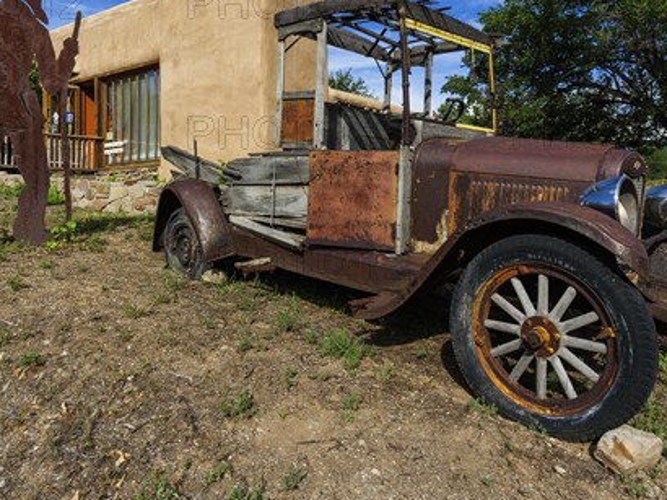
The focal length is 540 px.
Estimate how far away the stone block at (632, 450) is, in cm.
237.3
